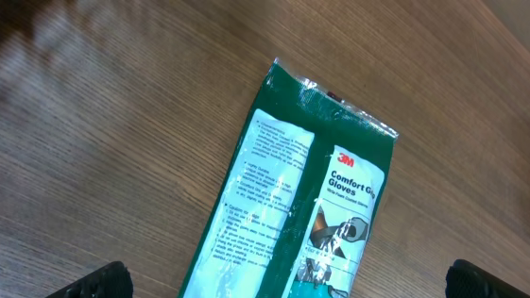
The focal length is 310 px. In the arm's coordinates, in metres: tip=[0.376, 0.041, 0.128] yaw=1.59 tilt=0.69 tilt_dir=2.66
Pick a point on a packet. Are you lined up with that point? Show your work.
Packet: pixel (267, 283)
Going straight down, the gripper lands at: (220, 241)
Offset right in the picture ≈ 0.034 m
Offset up in the picture ≈ -0.031 m
Picture right, in the arm's axes = (cos(yaw), sin(yaw)) = (cos(1.59), sin(1.59)) = (-0.019, 1.000)
Picture up, in the arm's axes = (-sin(yaw), cos(yaw)) = (-1.000, -0.019)
Move = offset right × picture right + offset up × picture up = 0.034 × (-0.019, 1.000) + (-0.031) × (-1.000, -0.019) = (0.030, 0.035) m
Target = tip + move = (0.376, 0.041) + (0.030, 0.035) = (0.406, 0.076) m
Length of the move = √(0.030² + 0.035²) = 0.046 m
Lined up (within 0.02 m)? 0.046 ≥ 0.02, so no
